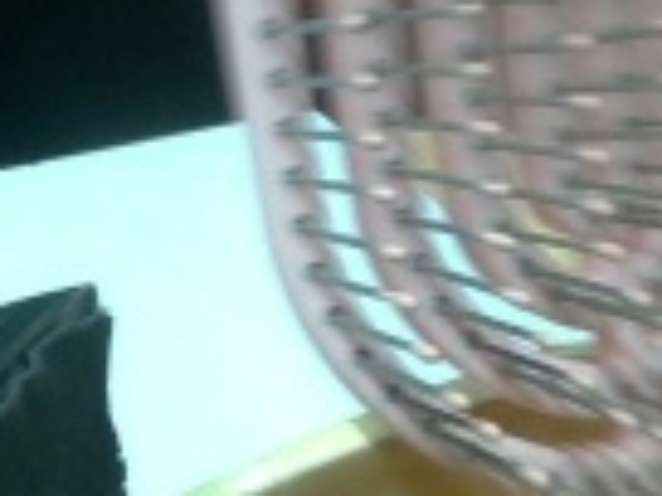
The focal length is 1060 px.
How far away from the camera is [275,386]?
1.021 ft

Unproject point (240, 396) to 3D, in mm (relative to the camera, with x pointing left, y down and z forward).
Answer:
(25, 43, 307)

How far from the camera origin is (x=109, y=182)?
1.380 ft

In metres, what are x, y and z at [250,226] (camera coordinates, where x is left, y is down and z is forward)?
(0.028, -0.008, 0.392)

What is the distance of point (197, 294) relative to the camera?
1.154ft

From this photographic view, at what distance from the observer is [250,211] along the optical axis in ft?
1.318

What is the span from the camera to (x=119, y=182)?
42.1cm

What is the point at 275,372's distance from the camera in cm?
31.6

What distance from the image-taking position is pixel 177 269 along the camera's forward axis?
1.198 feet

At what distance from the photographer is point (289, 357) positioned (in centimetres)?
32.2

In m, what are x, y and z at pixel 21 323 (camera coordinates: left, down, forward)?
(0.024, 0.006, 0.087)

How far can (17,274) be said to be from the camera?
36.1 cm
